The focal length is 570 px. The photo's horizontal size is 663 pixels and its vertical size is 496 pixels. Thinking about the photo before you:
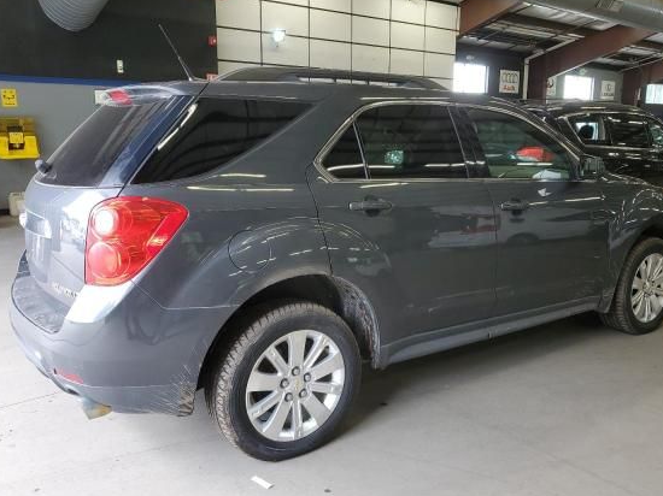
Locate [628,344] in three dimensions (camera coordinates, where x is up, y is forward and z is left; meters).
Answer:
(-0.62, 3.58, -1.89)

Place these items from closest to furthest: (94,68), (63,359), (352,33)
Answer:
(63,359) < (94,68) < (352,33)

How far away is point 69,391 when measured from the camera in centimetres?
213

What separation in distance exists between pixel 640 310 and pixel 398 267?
214cm

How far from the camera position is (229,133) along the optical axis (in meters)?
2.20

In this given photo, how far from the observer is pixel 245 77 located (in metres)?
2.49

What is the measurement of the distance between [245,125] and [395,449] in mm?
1473

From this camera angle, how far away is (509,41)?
18331mm

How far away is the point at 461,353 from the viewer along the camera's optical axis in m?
3.47

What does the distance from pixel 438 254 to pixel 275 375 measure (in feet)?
3.02

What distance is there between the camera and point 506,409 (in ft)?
9.03

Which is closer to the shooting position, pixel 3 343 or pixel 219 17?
pixel 3 343

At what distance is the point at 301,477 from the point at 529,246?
1.64 m

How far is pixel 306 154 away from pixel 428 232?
67 cm

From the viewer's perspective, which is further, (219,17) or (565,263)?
(219,17)

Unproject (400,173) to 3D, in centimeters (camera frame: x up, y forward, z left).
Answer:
(33, 256, -31)

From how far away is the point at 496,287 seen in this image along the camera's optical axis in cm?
288

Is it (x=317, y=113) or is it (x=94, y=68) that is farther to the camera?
(x=94, y=68)

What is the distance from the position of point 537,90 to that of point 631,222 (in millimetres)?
18197

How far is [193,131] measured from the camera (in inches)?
83.7

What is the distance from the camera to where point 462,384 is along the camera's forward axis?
9.98 ft

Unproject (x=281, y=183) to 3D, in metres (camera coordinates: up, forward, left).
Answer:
(0.25, 2.24, 0.19)

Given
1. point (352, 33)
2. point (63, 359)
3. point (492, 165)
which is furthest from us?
point (352, 33)
